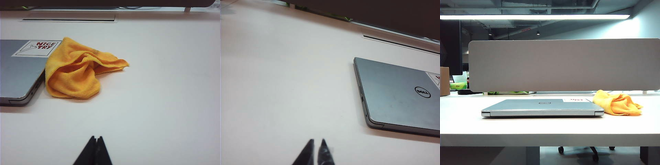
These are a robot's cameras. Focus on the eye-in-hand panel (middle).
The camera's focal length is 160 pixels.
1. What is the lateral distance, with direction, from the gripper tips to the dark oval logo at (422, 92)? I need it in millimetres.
Approximately 226 millimetres right.
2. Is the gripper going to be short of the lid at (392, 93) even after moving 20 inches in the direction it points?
No
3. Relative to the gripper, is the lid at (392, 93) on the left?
No
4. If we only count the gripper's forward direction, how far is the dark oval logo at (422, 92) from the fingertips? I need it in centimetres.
Still 26.2 centimetres.
